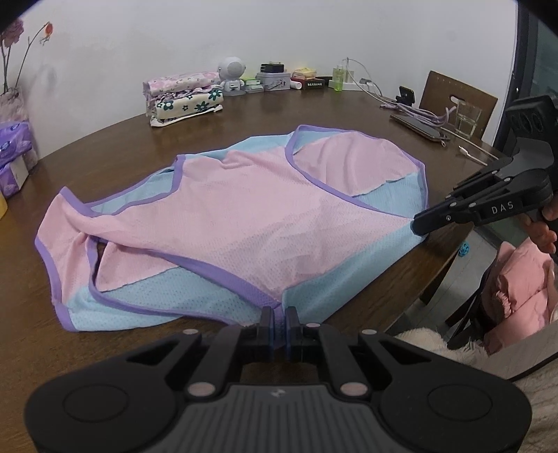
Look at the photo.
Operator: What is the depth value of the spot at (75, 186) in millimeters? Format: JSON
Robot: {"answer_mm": 318}
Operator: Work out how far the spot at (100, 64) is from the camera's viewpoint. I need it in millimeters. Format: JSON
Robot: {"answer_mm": 442}
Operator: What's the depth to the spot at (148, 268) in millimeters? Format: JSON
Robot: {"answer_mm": 201}
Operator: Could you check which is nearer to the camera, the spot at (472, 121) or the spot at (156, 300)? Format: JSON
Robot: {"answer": "spot at (156, 300)"}
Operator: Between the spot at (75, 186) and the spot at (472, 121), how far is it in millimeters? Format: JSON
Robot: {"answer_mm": 982}
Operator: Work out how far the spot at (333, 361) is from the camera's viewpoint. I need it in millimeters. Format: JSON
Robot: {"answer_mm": 77}
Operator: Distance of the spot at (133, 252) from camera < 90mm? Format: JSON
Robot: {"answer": false}
